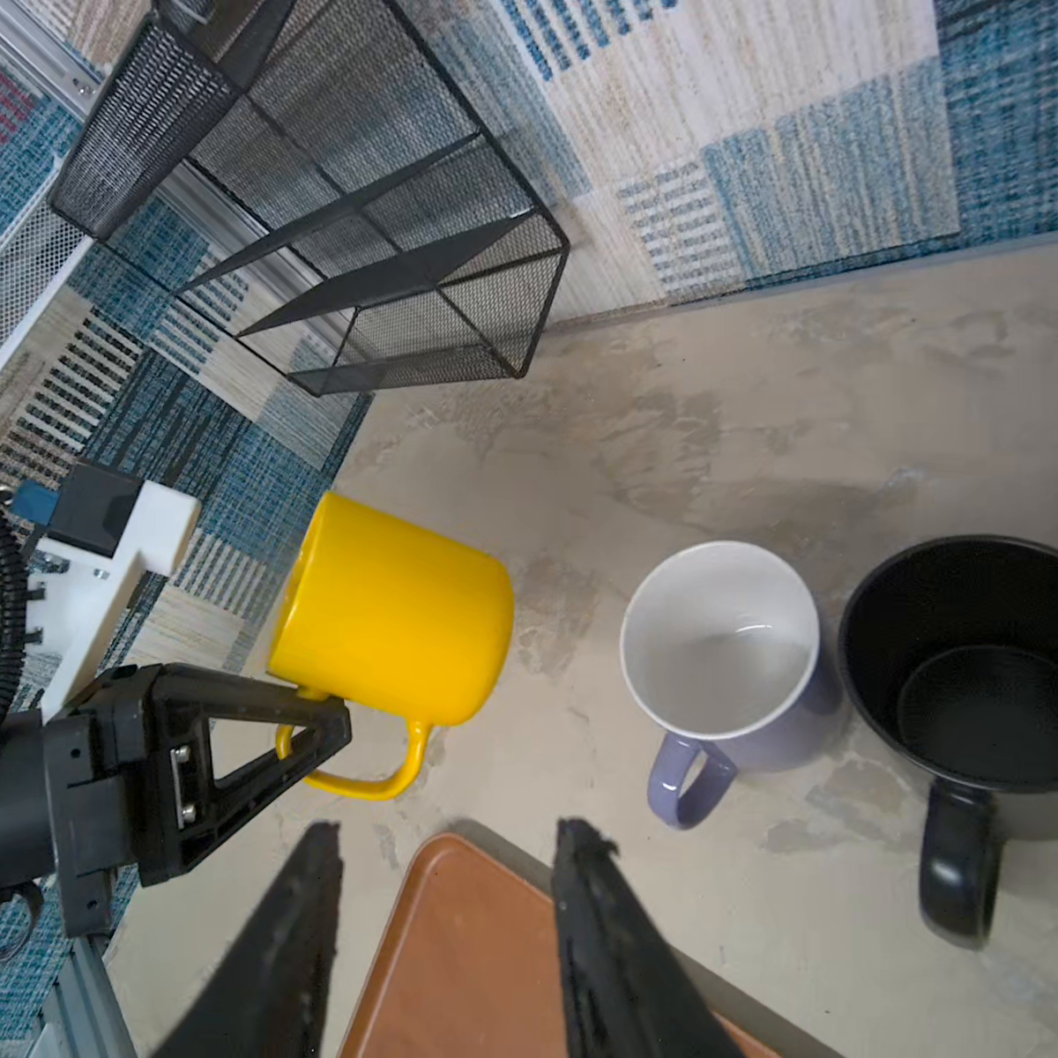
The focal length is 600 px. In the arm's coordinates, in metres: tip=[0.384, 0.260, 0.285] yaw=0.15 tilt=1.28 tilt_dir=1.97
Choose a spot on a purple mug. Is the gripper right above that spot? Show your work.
Purple mug: pixel (728, 642)
Going straight down, the gripper lands at: (840, 990)
Gap right in the picture ≈ 0.004 m
Gap up in the picture ≈ 0.152 m
Picture right, in the arm's axes = (cos(yaw), sin(yaw)) = (cos(0.15), sin(0.15)) = (0.989, 0.149)
Picture up, in the arm's axes = (-sin(yaw), cos(yaw)) = (-0.149, 0.989)
Move = gap right × picture right + gap up × picture up = 0.004 × (0.989, 0.149) + 0.152 × (-0.149, 0.989) = (-0.019, 0.151) m
Target = tip + move = (0.384, 0.260) + (-0.019, 0.151) = (0.365, 0.411) m
Length of the move = √((-0.019)² + 0.151²) = 0.152 m
Lined up (within 0.02 m)? 0.152 ≥ 0.02, so no
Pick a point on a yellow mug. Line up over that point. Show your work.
Yellow mug: pixel (389, 622)
Going straight down, the gripper lands at: (840, 990)
Gap right in the picture ≈ -0.079 m
Gap up in the picture ≈ 0.104 m
Picture right, in the arm's axes = (cos(yaw), sin(yaw)) = (cos(0.15), sin(0.15)) = (0.989, 0.149)
Picture up, in the arm's axes = (-sin(yaw), cos(yaw)) = (-0.149, 0.989)
Move = gap right × picture right + gap up × picture up = -0.079 × (0.989, 0.149) + 0.104 × (-0.149, 0.989) = (-0.094, 0.091) m
Target = tip + move = (0.384, 0.260) + (-0.094, 0.091) = (0.290, 0.351) m
Length of the move = √((-0.094)² + 0.091²) = 0.131 m
Lined up already (within 0.02 m)? 0.131 ≥ 0.02, so no
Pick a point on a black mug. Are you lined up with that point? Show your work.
Black mug: pixel (1002, 659)
Going straight down, the gripper lands at: (840, 990)
Gap right in the picture ≈ 0.110 m
Gap up in the picture ≈ 0.103 m
Picture right, in the arm's axes = (cos(yaw), sin(yaw)) = (cos(0.15), sin(0.15)) = (0.989, 0.149)
Picture up, in the arm's axes = (-sin(yaw), cos(yaw)) = (-0.149, 0.989)
Move = gap right × picture right + gap up × picture up = 0.110 × (0.989, 0.149) + 0.103 × (-0.149, 0.989) = (0.093, 0.118) m
Target = tip + move = (0.384, 0.260) + (0.093, 0.118) = (0.477, 0.378) m
Length of the move = √(0.093² + 0.118²) = 0.150 m
Lined up (within 0.02 m)? 0.150 ≥ 0.02, so no
